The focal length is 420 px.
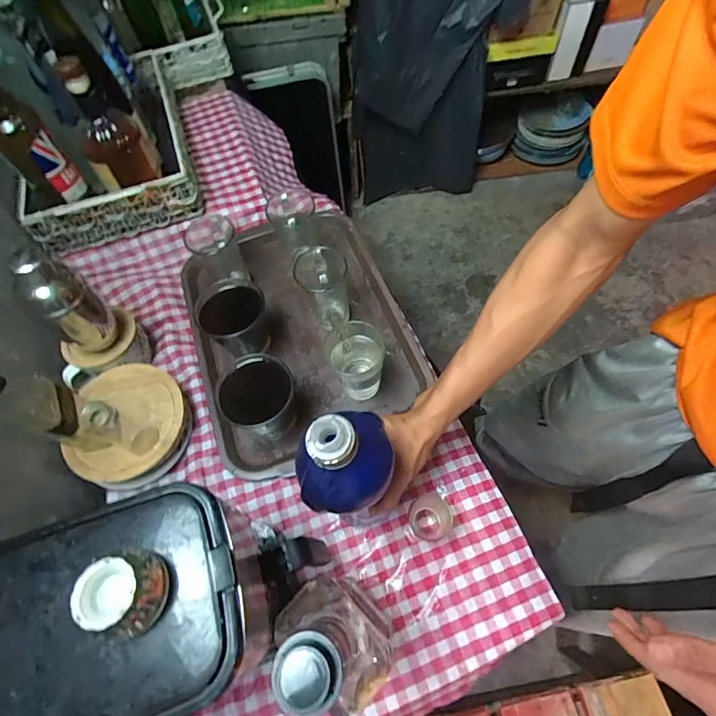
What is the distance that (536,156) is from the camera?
1605 millimetres

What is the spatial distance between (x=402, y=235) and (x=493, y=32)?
64.1 centimetres

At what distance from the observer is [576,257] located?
35.7cm

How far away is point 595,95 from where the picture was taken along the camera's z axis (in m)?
1.515

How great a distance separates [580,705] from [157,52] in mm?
1337

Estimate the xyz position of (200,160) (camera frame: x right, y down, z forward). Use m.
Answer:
(-0.290, -0.365, 0.767)

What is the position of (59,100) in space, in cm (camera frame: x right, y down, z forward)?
(-45.9, -39.6, 64.0)

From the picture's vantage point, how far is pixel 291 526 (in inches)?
20.03

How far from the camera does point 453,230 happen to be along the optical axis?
62.00 inches

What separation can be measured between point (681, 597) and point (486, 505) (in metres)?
0.193

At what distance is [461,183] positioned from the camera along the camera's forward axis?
1677 millimetres

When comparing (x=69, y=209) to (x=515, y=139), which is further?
(x=515, y=139)

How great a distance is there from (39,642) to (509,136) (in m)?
1.833

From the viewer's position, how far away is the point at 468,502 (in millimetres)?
508

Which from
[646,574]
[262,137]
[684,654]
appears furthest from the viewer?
[262,137]

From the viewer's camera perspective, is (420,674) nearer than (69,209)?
Yes

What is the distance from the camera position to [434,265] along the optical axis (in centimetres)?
153.0

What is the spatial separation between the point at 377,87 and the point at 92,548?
1.396 m

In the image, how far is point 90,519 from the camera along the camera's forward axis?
0.933 feet

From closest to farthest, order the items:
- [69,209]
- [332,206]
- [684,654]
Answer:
[684,654]
[69,209]
[332,206]

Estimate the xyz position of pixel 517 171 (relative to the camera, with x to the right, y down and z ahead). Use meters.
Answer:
(0.627, -0.736, 1.638)

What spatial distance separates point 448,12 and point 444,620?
4.539ft
